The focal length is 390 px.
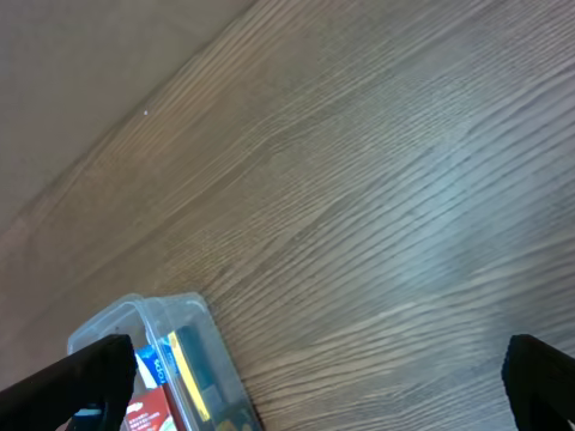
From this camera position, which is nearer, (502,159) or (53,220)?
(502,159)

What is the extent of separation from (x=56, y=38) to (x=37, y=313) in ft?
1.449

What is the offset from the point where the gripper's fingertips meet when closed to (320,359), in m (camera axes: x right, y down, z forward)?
(0.029, 0.117, 0.313)

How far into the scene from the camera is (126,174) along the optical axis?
54.9 cm

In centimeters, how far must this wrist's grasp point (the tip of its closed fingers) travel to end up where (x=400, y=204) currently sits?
29.4

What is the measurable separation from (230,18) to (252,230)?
0.823 ft

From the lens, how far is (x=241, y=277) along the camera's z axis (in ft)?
1.498

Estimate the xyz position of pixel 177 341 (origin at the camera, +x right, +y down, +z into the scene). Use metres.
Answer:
(-0.121, 0.141, 0.442)

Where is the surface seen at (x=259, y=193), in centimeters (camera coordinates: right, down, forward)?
(-3.1, -2.5, 44.5)

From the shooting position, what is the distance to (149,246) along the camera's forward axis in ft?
1.731

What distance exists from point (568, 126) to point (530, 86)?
0.149 feet

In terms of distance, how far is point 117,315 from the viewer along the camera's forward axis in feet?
1.368

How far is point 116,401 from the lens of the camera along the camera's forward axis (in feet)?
0.296

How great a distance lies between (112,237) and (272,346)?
286mm

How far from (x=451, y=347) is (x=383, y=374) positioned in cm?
7.1

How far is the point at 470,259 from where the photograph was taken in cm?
33.7

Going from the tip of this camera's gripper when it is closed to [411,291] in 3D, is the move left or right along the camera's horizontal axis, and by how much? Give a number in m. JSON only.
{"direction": "right", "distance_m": 0.112}

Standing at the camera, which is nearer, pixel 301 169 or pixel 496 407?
pixel 496 407

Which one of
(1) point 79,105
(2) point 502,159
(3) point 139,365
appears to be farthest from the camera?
(1) point 79,105

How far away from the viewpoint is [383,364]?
0.374 metres

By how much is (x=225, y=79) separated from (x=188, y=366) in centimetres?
33.3

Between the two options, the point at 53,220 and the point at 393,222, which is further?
the point at 53,220

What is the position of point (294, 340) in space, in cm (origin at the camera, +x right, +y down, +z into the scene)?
(0.8, 13.6, 42.3)

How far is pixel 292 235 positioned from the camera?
42.4 centimetres

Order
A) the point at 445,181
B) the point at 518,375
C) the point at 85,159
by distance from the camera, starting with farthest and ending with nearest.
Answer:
the point at 85,159, the point at 445,181, the point at 518,375

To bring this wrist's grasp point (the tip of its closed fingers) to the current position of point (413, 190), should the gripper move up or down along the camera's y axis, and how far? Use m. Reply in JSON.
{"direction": "up", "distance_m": 0.058}

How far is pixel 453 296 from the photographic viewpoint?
0.343 meters
